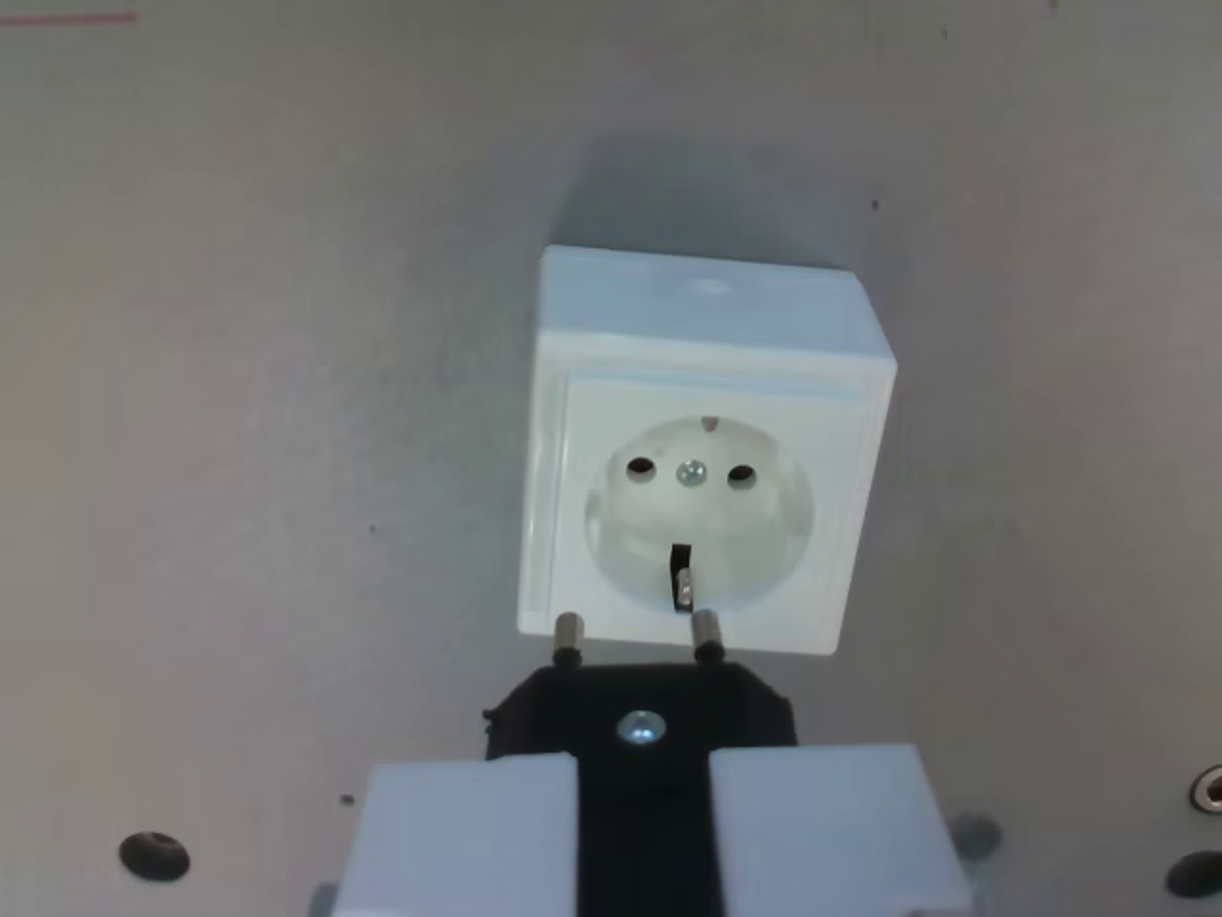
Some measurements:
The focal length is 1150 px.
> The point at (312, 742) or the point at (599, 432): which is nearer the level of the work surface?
the point at (312, 742)
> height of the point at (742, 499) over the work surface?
around 3.5 centimeters
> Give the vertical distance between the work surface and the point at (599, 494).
around 4.7 centimeters
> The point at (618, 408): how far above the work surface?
around 5.2 centimeters
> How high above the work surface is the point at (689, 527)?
around 3.5 centimeters
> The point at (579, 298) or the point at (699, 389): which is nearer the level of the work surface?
the point at (579, 298)
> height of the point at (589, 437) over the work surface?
around 5.2 centimeters
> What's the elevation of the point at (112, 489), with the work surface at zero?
around 0.0 centimeters
